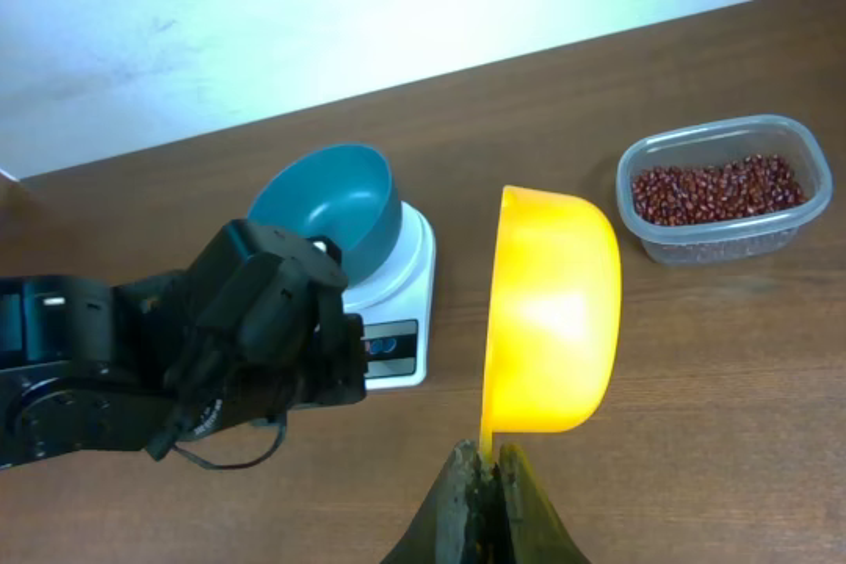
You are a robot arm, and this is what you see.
- TCP correction for the yellow scoop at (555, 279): Right 1.3 centimetres, then up 2.8 centimetres.
- end effector approach offset of the yellow scoop: 2.3 centimetres.
- approach-axis distance from the gripper tips to the scale at (389, 298): 38.8 centimetres.
